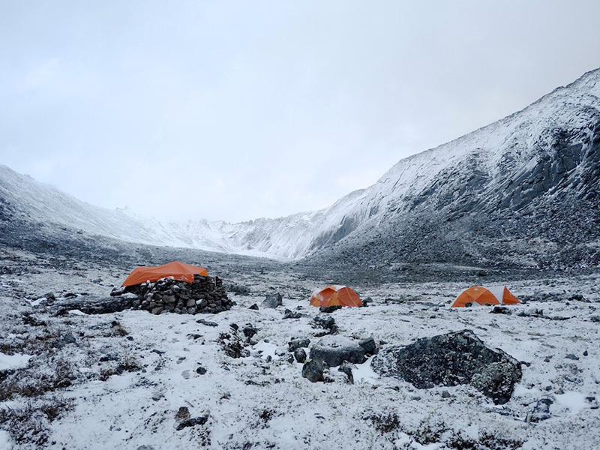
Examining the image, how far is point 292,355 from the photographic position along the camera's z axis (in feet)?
29.1

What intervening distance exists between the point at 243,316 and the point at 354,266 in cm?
3133

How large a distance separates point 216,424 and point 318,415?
183 centimetres

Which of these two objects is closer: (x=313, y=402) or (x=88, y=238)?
(x=313, y=402)

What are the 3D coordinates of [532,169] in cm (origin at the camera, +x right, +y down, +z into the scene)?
(3231, -767, 4284)

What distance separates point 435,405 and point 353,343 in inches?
119

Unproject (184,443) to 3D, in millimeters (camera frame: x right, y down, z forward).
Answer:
(-1838, 3468, 4883)

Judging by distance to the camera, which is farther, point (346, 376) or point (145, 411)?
point (346, 376)

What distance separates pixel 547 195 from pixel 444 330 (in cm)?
3943

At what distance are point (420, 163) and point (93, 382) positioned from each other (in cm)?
7342

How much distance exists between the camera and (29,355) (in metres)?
7.18

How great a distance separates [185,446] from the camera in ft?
15.8

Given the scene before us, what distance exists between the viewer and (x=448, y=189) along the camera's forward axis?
53.6 m

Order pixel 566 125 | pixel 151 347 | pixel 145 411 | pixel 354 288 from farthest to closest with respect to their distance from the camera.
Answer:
pixel 566 125, pixel 354 288, pixel 151 347, pixel 145 411

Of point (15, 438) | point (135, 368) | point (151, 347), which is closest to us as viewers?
point (15, 438)

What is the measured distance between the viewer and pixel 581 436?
4824 mm

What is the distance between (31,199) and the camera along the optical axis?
175ft

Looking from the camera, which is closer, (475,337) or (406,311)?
(475,337)

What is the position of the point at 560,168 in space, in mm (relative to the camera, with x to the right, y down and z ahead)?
(33653, -7312, 39750)

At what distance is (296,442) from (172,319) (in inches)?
341

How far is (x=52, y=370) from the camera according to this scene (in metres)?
6.51

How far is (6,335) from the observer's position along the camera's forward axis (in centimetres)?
807

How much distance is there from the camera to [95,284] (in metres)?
18.6
